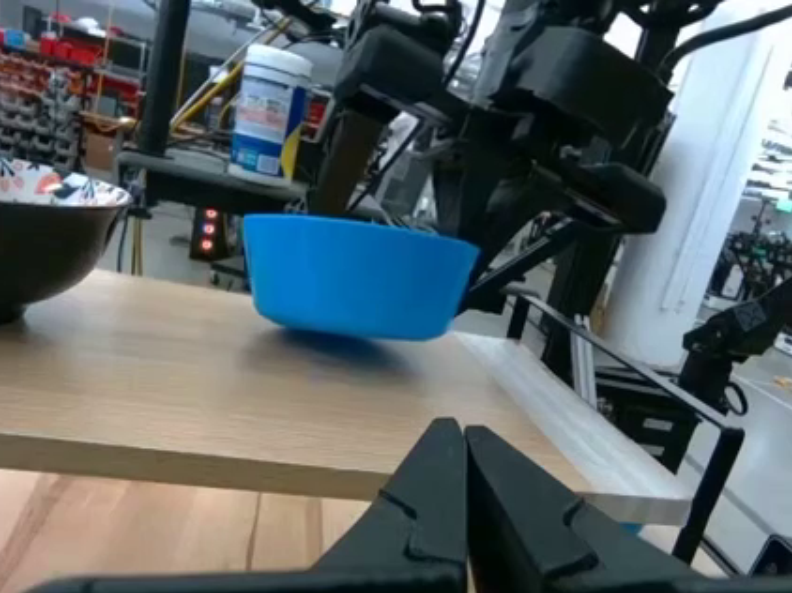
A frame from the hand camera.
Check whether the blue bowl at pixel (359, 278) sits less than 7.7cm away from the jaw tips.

no

